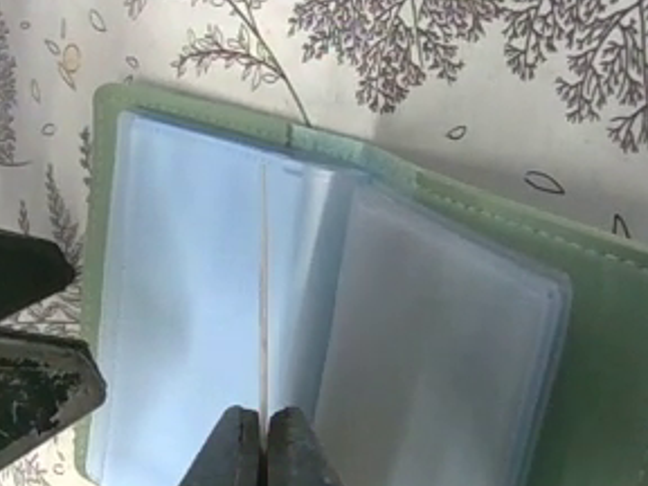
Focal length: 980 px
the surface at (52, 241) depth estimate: 252 mm
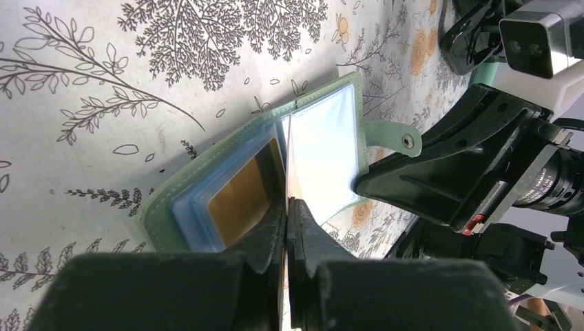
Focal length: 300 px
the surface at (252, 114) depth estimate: 151 mm
